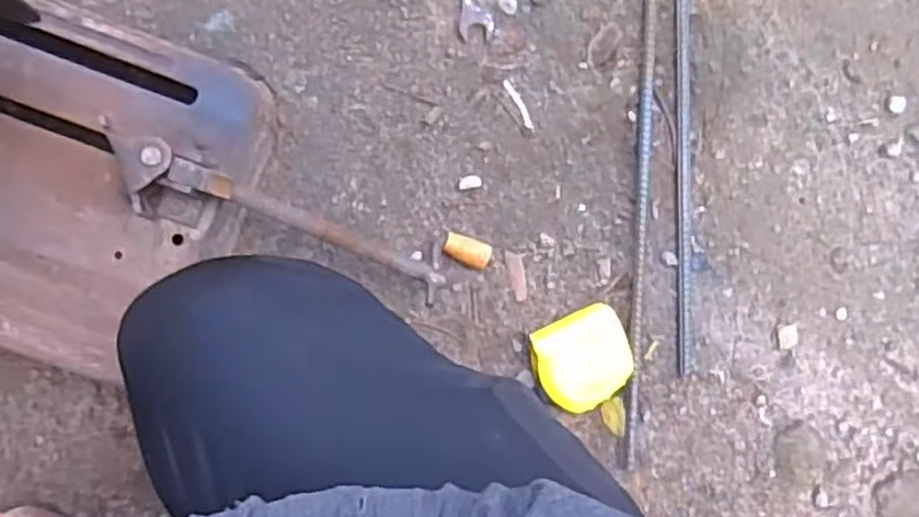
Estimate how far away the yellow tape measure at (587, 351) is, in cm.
72.5
